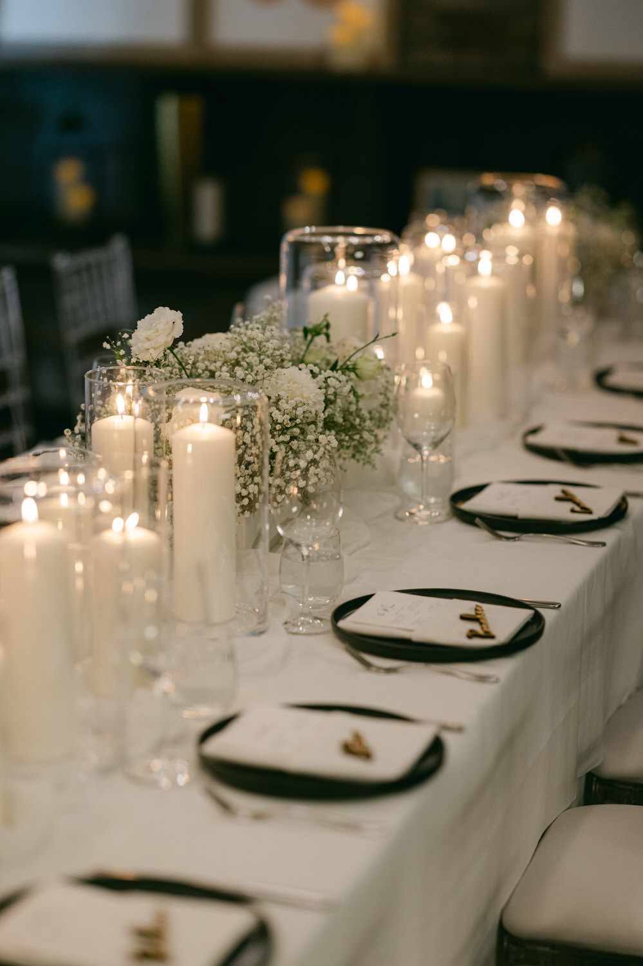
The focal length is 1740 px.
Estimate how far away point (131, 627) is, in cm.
171.1
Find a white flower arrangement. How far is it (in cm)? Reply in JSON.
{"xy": [289, 384], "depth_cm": 225.3}
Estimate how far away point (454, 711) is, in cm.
189.3
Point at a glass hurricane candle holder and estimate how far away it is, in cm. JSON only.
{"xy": [214, 496], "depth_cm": 197.3}
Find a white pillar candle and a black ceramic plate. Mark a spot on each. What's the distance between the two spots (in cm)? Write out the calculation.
White pillar candle: pixel (203, 521), depth ≈ 197.8 cm
Black ceramic plate: pixel (313, 782), depth ≈ 169.5 cm
Offset in the image plane ≈ 27.8 cm
Depth offset = 197.8 − 169.5 = 28.3 cm
Total distance = √(offset in the image plane² + depth offset²) = √(27.8² + 28.3²) = 39.7 cm
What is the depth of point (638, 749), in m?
2.425
